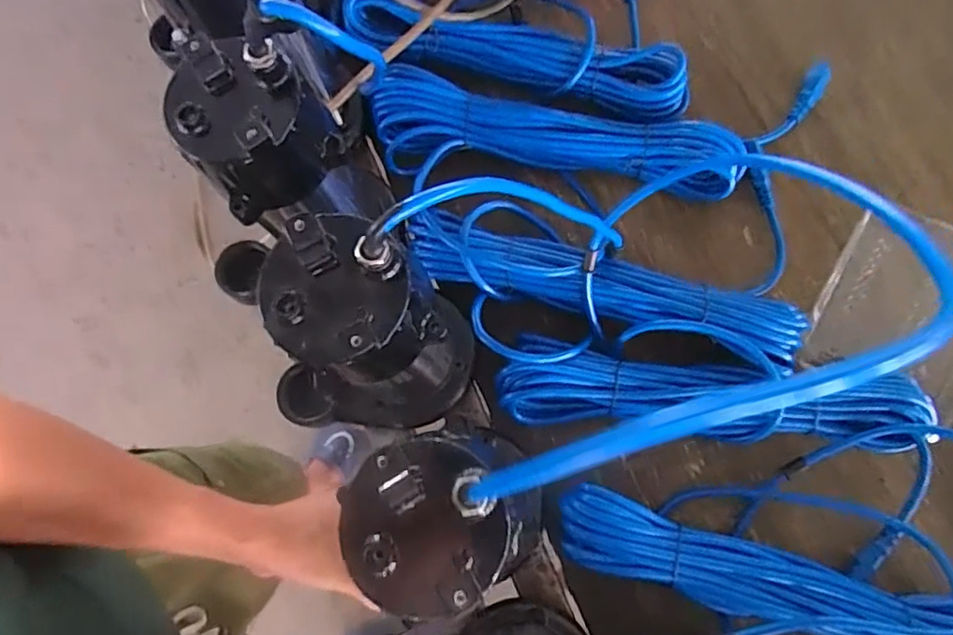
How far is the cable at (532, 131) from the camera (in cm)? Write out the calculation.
Edges: (368, 103), (742, 174)
True size ≈ 34.7 cm
Size in the image = √((742 - 368)² + (174 - 103)²) = 381 px
Focal length ≈ 610 px
Distance from the camera = focal length × true size / size in the image = 610 × 34.7 / 381 = 55.6 cm
